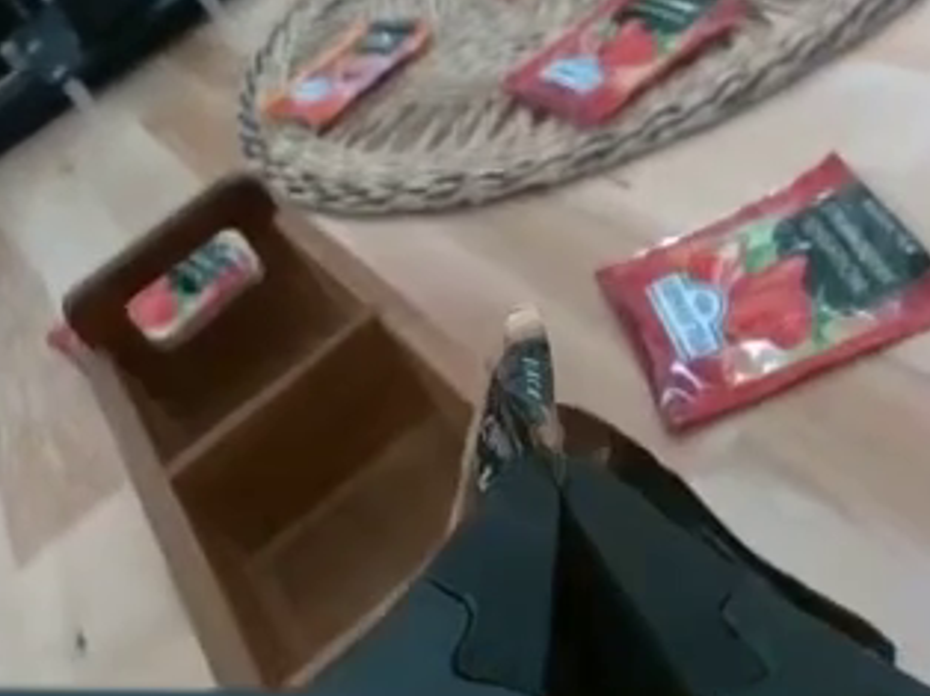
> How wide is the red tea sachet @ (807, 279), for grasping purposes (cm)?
about 7.3 cm
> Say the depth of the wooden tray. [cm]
about 24.2 cm
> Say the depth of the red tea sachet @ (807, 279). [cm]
about 24.5 cm
